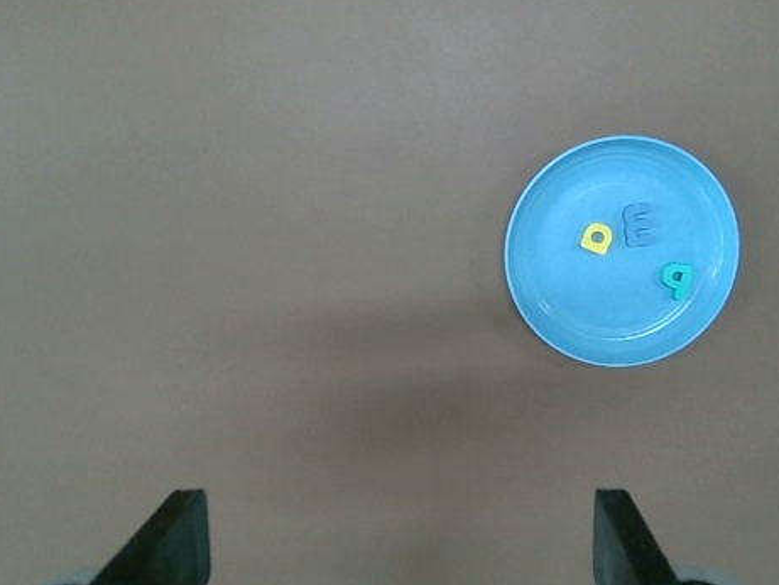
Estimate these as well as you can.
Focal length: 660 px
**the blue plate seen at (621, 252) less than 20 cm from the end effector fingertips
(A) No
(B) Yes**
A

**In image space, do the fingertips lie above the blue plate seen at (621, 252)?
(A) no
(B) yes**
A

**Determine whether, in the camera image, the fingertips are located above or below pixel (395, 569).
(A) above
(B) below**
A

